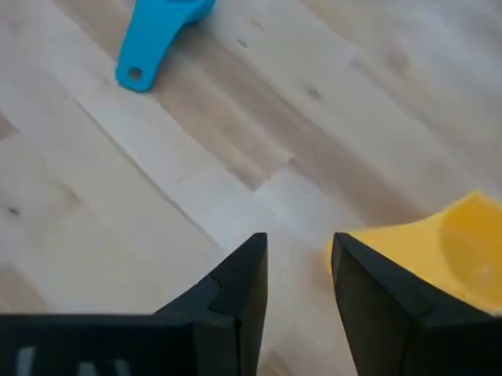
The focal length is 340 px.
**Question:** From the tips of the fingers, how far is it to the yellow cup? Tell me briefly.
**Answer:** roughly 17.6 cm

